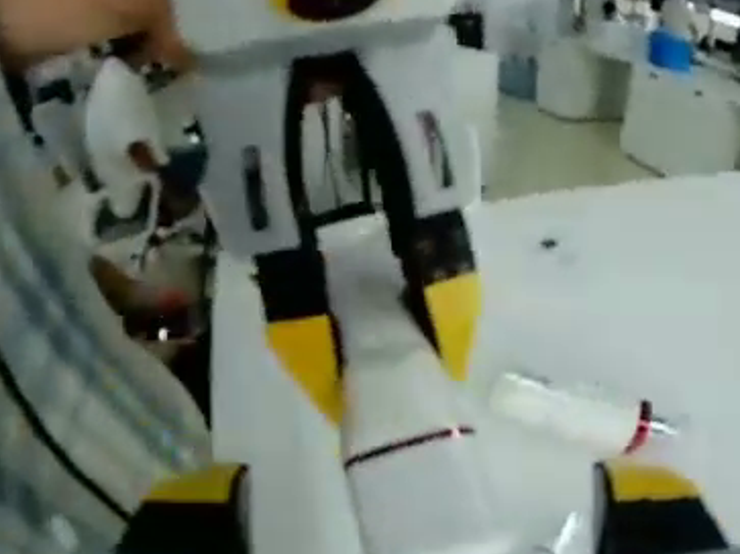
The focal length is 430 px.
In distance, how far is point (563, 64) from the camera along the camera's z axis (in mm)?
2927

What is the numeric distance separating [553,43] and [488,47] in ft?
3.044

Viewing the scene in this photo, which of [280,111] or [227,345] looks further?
[227,345]

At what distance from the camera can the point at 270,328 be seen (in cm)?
13.2

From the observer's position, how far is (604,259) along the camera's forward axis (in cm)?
47.2

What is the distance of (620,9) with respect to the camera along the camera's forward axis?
3.843 meters

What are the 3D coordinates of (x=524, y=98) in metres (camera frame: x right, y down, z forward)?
(1.440, -1.721, 3.627)

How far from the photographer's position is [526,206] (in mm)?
583

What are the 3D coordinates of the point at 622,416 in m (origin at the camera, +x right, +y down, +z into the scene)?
(0.182, 0.103, 0.259)

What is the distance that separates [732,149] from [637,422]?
2642 mm

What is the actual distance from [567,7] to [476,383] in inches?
152.18

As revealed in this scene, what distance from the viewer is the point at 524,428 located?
0.998 feet

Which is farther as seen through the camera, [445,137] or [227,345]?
[227,345]

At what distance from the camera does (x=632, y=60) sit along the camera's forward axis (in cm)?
216.8

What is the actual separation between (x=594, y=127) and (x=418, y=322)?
367.3cm

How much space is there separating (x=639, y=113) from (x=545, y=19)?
1.420 metres

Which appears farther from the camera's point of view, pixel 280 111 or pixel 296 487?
pixel 296 487

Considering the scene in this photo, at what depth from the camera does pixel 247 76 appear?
0.378 feet

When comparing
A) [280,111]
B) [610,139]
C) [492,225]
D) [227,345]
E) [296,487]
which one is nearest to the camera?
[280,111]

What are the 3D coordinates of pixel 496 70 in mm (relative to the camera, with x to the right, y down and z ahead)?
(571, -982, 1776)

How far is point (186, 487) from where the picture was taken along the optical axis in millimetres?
91

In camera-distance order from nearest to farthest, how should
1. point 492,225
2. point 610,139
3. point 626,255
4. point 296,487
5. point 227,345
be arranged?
point 296,487 < point 227,345 < point 626,255 < point 492,225 < point 610,139

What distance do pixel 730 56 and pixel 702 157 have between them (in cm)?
294.0
